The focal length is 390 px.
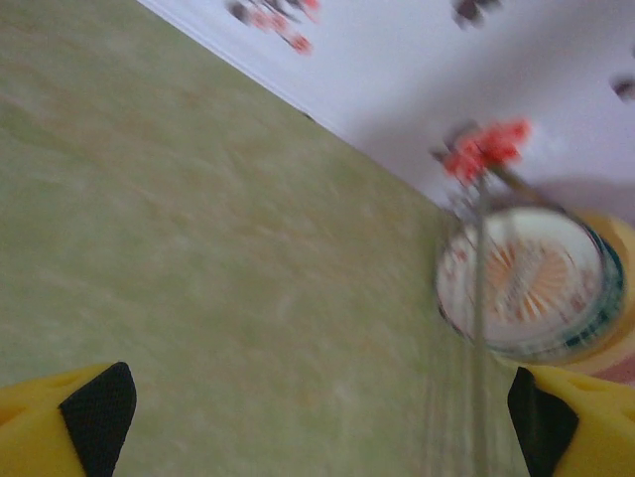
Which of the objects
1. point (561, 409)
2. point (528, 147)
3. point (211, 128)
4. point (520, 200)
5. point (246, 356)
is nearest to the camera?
point (561, 409)

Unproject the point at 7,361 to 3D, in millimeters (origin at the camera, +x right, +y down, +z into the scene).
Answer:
(-209, 83, 260)

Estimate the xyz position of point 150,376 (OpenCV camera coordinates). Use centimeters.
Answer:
(-13.0, 10.7, 30.0)

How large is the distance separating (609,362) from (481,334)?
0.369 feet

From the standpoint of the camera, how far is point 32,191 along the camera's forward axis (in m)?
0.308

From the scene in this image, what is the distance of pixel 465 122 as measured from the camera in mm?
463

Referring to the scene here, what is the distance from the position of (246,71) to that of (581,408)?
1.609ft

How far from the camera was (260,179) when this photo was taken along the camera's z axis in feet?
1.411

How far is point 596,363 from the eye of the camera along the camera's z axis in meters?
0.366

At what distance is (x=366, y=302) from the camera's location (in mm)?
438

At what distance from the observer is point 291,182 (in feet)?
1.476

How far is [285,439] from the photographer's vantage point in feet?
1.096

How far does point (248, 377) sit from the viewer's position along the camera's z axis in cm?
33.9

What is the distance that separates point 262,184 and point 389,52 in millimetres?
198

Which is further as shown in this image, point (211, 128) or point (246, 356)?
point (211, 128)

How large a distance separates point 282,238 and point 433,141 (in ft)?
0.775

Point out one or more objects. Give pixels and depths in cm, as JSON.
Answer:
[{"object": "orange-centred plate", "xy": [526, 283], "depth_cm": 42.5}]

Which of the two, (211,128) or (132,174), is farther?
(211,128)
